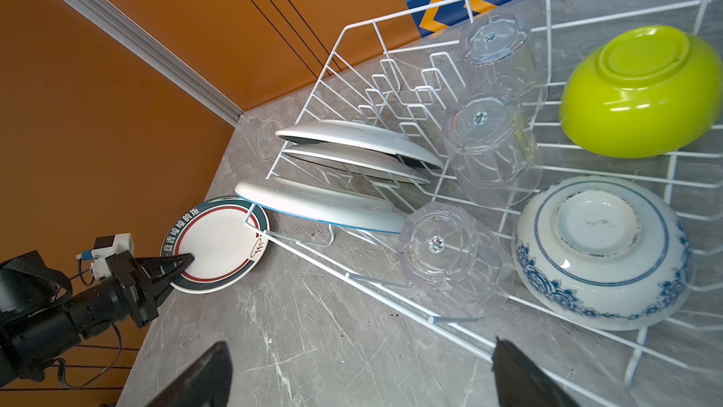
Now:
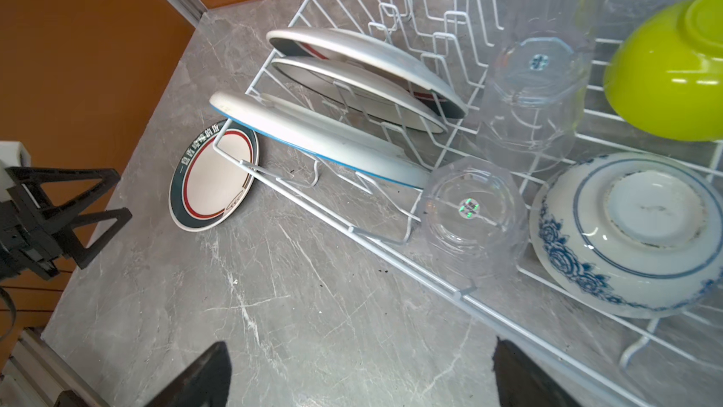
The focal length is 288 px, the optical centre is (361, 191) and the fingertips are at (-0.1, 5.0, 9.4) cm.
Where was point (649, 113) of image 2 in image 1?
[593, 140]
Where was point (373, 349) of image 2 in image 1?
[392, 392]
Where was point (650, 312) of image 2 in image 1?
[630, 322]
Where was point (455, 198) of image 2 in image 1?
[426, 237]
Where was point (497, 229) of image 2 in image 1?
[460, 257]
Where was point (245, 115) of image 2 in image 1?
[258, 197]
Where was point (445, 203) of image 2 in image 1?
[419, 243]
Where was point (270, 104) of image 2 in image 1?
[280, 185]
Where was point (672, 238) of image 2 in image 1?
[616, 247]
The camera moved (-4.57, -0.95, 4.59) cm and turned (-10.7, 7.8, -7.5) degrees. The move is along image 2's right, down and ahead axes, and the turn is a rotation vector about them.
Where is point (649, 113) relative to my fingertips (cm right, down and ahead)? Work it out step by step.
Match in image 1: (593, 140)
Lens distortion: small
Without the rotation = (593, 140) rotated by (10.7, -7.8, 7.5) degrees = (549, 117)
Parallax in x = 549 - 649 = -100 px
Pixels from centre = 549 - 361 = 188 px
Depth = (focal length * move right - pixels from centre * move ahead) / parallax = (288 * (-4.57) - 188 * 4.59) / (-100) = (-1316.16 - 862.92) / (-100) = -2179.08 / (-100) = 21.8 cm
Right of the camera: about 21.9 cm
Down from the camera: about -5.6 cm
From the fingertips = (right, down, depth) - fingertips = (21.9, -5.6, 21.8) - (-0.1, 5.0, 9.4) = (22.0, -10.6, 12.4) cm
If I closed now, would that point be between the fingertips? no
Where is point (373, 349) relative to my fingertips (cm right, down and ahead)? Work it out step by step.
Match in image 1: (392, 392)
Lens distortion: small
Without the rotation = (392, 392) rotated by (10.7, -7.8, 7.5) degrees = (331, 320)
Parallax in x = 331 - 373 = -42 px
Pixels from centre = 331 - 361 = -30 px
Depth = (focal length * move right - pixels from centre * move ahead) / parallax = (288 * (-4.57) - (-30) * 4.59) / (-42) = (-1316.16 - (-137.7)) / (-42) = -1178.46 / (-42) = 28.1 cm
Right of the camera: about 1.3 cm
Down from the camera: about 14.4 cm
From the fingertips = (right, down, depth) - fingertips = (1.3, 14.4, 28.1) - (-0.1, 5.0, 9.4) = (1.4, 9.4, 18.7) cm
If I closed now, would that point be between the fingertips? no
